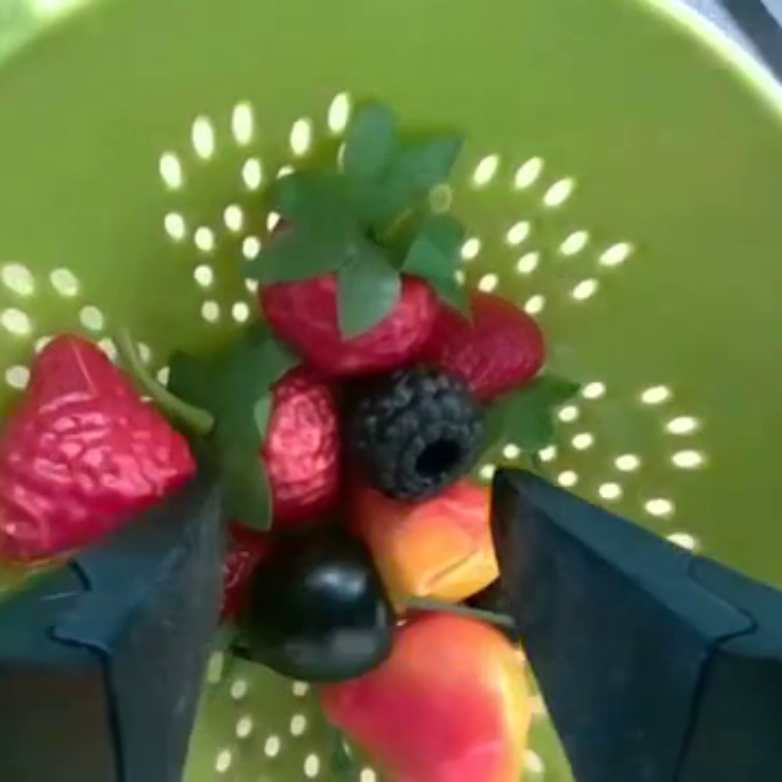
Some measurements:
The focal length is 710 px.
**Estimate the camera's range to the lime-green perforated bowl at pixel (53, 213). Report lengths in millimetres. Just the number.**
95

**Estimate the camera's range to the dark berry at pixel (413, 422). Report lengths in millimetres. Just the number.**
112

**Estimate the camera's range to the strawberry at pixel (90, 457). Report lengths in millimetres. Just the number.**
97

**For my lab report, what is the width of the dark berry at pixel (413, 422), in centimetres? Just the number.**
2.1

